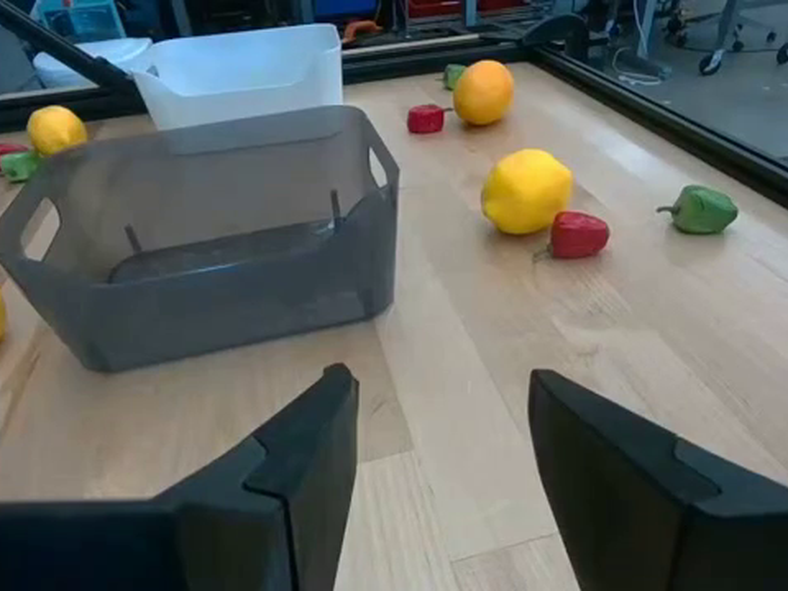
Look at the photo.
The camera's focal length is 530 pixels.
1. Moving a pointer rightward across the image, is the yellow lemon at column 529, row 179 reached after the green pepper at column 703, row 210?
no
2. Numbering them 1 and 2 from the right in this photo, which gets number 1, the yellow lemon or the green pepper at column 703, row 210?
the green pepper
